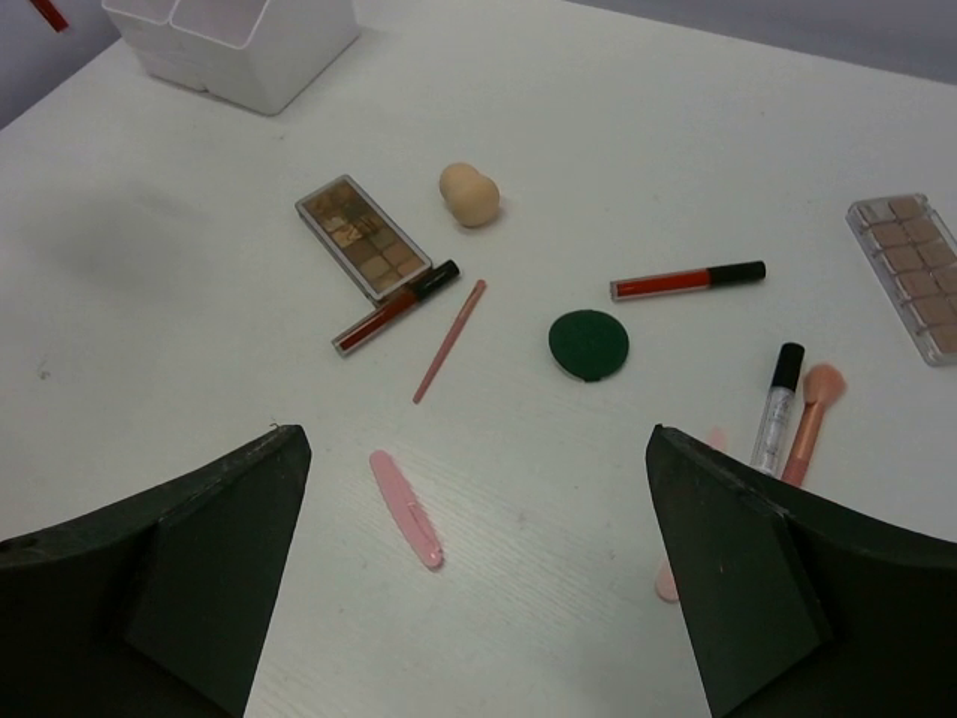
If this picture were projected onto a screen, which side would the pink applicator be on for the audience in front: left or right?
right
If I exchange the positions of the pink applicator and the beige sponge, which way does the beige sponge travel in this photo, left or right?
right
In this photo, which way should my eyes move to go from the dark-green round compact to the dark-red lip gloss located at [397, 307], left or right?
left
If a vertical line swept across the image from left to right, which would it hit last: the dark-green round compact or the dark-red lip gloss located at [397, 307]?
the dark-green round compact
If you walked around to the far side and faced the camera, would the beige sponge be on your left or right relative to the red lip gloss located at [688, 278]?
right
